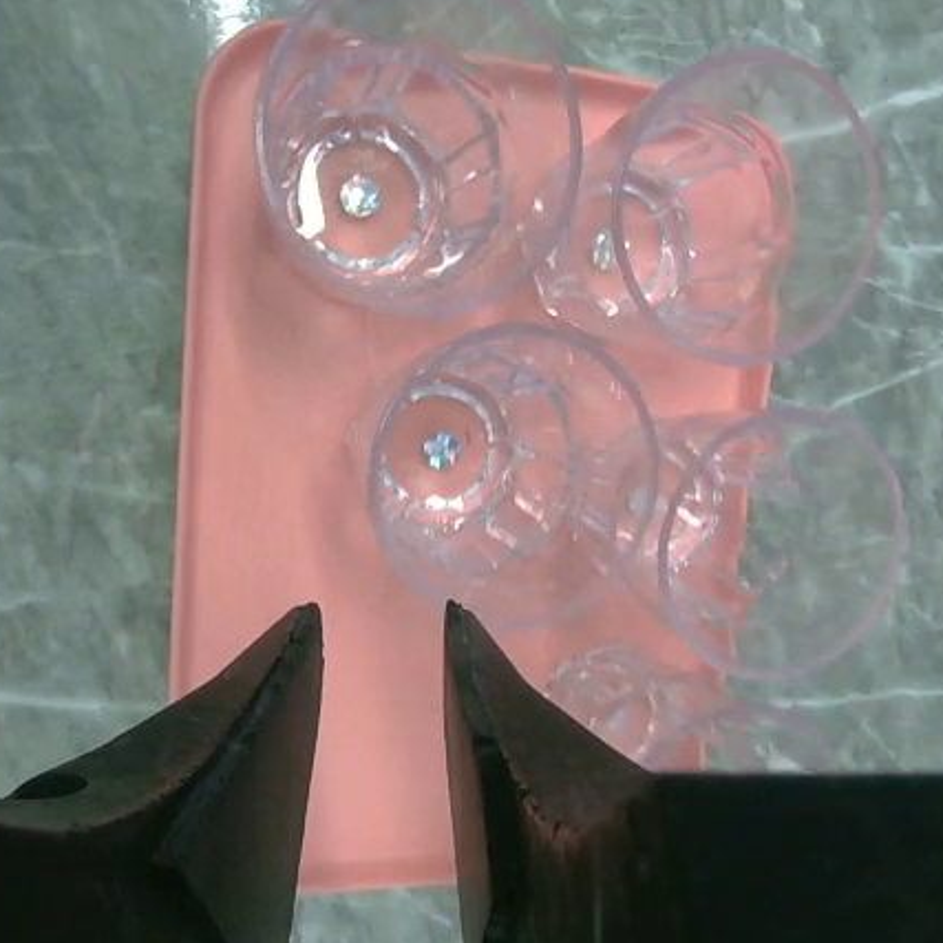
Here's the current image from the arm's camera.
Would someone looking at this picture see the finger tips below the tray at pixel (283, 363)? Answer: Yes.
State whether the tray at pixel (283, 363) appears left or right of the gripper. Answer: Left.
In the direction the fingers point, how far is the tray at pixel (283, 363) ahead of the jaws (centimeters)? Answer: Around 15.4 centimeters.
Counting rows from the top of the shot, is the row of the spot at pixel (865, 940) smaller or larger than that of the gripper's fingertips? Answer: Larger.
